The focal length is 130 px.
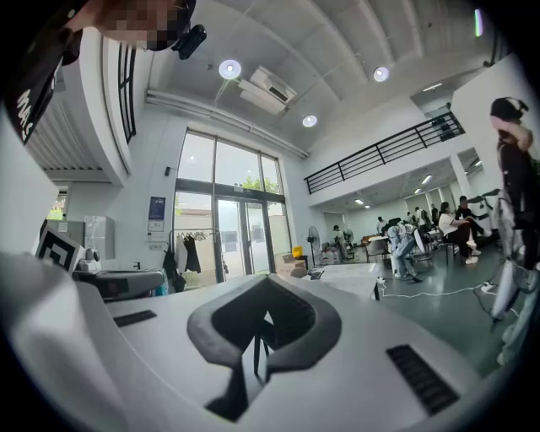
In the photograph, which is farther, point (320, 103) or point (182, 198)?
point (320, 103)

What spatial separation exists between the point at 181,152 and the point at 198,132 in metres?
0.959

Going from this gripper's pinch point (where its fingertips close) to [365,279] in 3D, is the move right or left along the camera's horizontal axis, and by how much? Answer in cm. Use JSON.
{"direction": "right", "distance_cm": 69.3}

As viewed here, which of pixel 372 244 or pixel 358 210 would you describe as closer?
pixel 372 244

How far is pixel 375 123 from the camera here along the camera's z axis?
2.959 metres

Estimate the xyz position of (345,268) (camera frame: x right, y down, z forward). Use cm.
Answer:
(75.4, 56.8, 113.4)

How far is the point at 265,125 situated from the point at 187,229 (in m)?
4.536

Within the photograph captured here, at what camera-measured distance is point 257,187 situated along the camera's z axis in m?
4.017

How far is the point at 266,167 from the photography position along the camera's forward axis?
14.835ft

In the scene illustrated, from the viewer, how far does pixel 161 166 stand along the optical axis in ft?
6.821

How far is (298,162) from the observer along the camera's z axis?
17.556 feet

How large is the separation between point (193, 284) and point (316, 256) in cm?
373.5

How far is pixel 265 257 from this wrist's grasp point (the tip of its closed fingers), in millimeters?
3619

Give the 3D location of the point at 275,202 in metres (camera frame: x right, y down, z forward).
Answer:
(0.135, -0.350, 4.338)

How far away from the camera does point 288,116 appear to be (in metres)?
4.269

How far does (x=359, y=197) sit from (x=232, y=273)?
524.9 centimetres

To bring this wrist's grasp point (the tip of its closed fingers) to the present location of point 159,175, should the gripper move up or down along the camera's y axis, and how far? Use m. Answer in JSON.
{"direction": "up", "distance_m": 0.804}

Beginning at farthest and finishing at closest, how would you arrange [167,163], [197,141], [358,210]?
[358,210], [197,141], [167,163]

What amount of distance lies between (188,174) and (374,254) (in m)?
4.782

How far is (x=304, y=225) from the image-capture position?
176.58 inches

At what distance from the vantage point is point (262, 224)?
3.754 m

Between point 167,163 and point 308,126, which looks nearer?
point 167,163

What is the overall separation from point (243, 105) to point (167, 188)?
369.5cm

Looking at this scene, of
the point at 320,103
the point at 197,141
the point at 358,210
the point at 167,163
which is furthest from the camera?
the point at 358,210

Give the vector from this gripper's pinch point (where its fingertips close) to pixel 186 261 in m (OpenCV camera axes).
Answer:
(-1.434, 0.758, 1.735)

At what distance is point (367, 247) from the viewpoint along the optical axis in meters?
2.559

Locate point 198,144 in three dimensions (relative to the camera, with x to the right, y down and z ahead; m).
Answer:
(-2.023, -1.903, 3.014)
